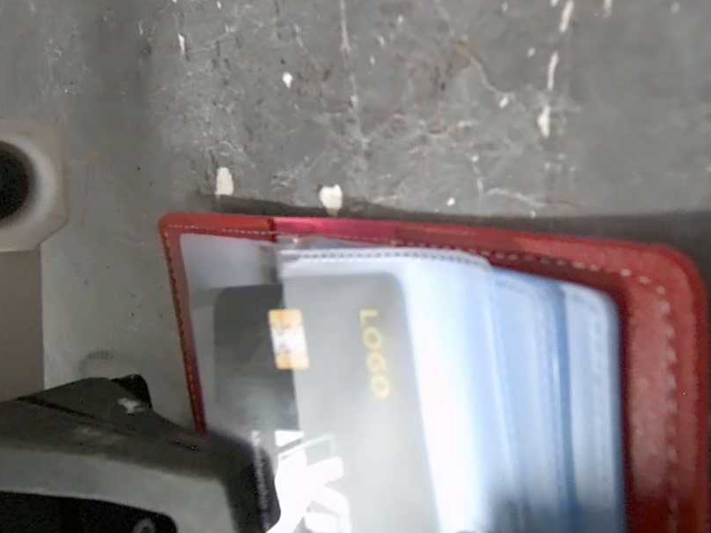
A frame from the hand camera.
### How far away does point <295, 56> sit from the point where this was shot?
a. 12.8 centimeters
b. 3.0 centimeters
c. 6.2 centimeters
a

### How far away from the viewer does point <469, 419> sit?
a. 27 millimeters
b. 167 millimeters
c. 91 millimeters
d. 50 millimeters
c

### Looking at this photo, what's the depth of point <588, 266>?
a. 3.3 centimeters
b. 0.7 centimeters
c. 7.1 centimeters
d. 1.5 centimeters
c

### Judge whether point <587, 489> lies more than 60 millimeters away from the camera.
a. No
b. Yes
b

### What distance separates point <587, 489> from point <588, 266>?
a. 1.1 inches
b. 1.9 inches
a

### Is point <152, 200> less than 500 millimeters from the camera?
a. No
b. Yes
b

